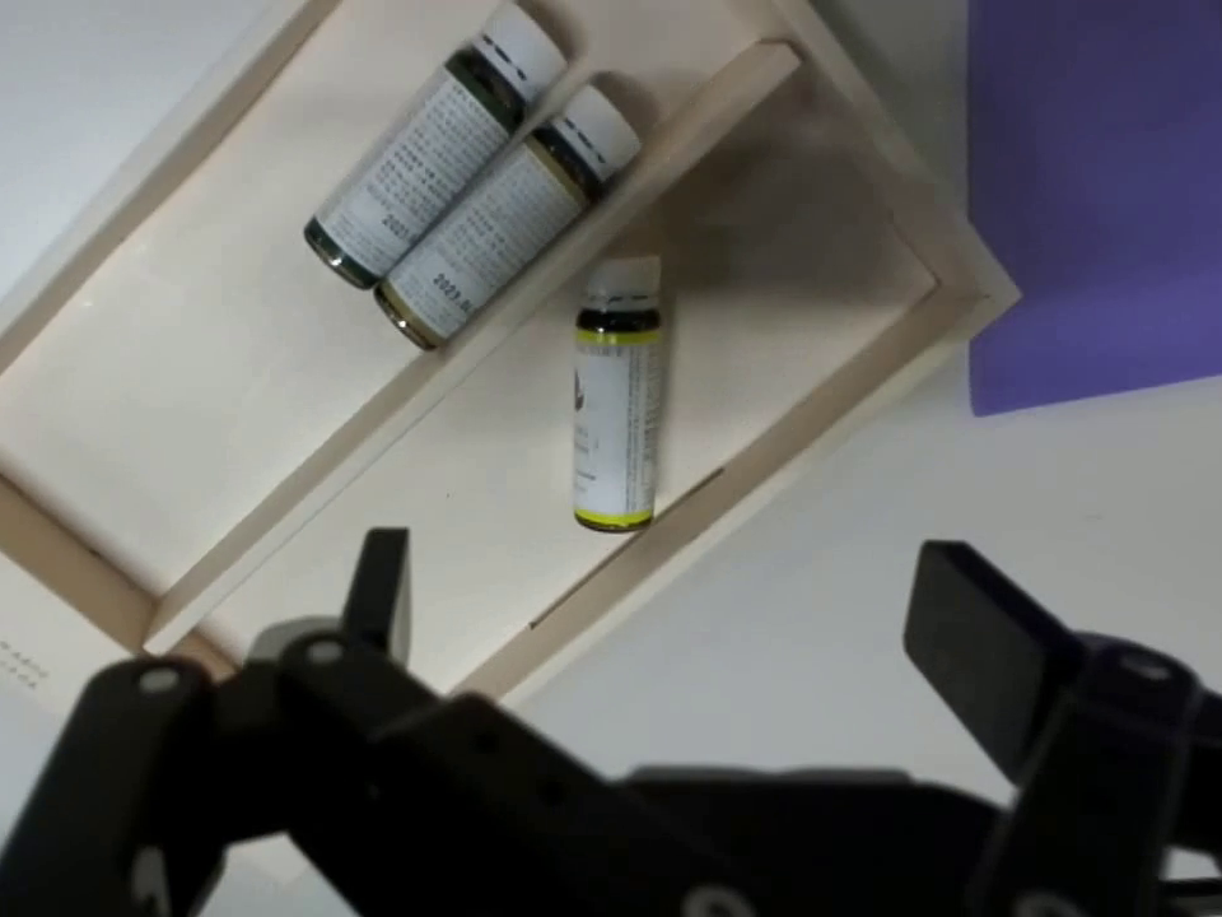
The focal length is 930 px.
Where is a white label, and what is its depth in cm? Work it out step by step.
Pixel: (420, 167)
Endpoints: (344, 250), (478, 100)
Apparent size = sqrt((478 - 344)^2 + (250 - 100)^2) = 201 px
Actual size ≈ 5.1 cm
Depth = focal length * actual size / apparent size = 930 * 5.1 / 201 = 23.6 cm
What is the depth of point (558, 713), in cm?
33.2
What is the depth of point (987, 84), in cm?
25.9
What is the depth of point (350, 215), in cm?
24.3
